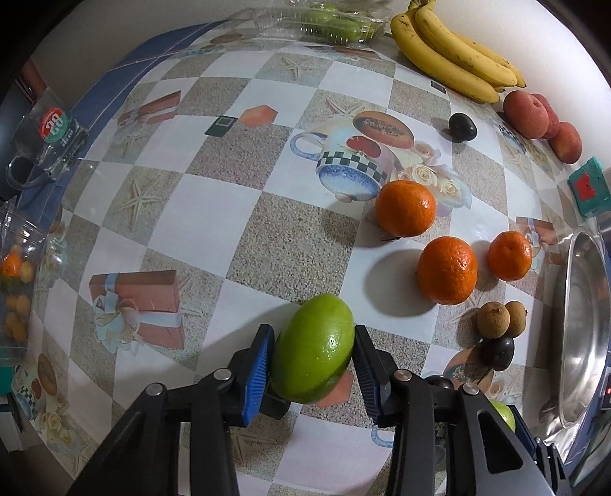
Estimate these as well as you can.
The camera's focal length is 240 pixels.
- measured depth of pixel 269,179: 15.0 centimeters
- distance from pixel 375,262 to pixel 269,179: 8.9 centimeters
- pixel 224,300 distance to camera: 13.2 centimeters
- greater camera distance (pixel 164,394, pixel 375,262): pixel 375,262
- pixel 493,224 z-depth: 15.0 centimeters
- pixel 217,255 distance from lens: 13.8 centimeters
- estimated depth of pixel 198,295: 13.2 centimeters
